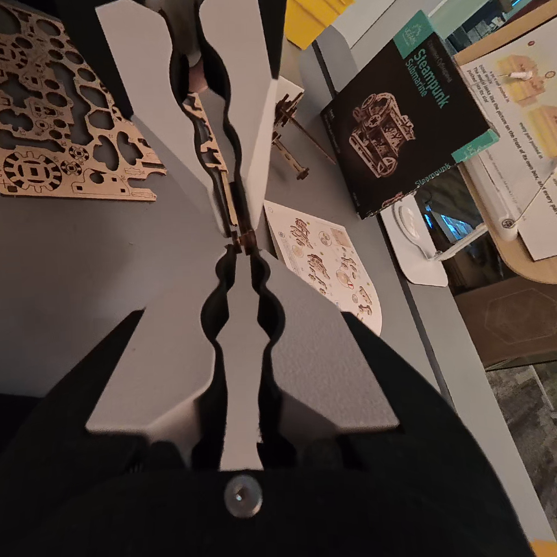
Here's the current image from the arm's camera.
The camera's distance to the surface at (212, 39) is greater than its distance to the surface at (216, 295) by 1 in.
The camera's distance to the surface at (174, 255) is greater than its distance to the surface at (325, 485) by 7 in.
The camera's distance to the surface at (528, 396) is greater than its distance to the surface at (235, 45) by 113 in.
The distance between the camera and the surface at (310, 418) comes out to 3 in.
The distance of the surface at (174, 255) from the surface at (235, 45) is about 6 in.
